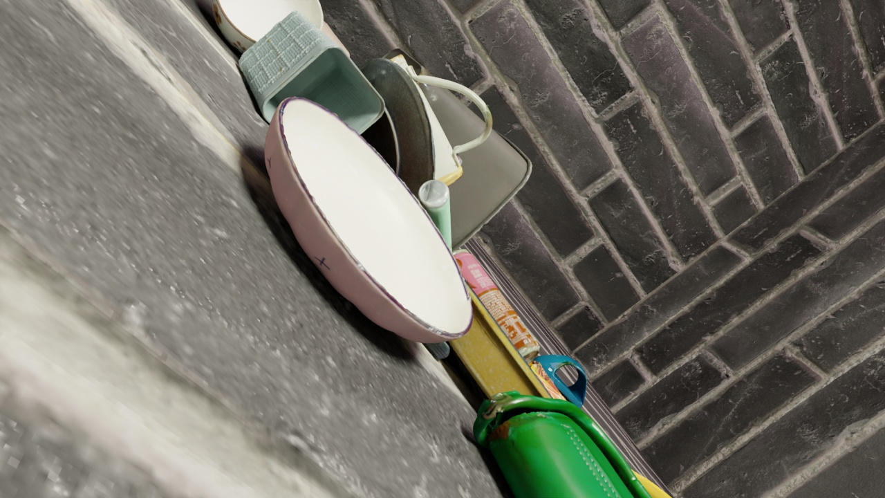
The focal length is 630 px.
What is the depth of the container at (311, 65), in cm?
59.8
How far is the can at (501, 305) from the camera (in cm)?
72.5
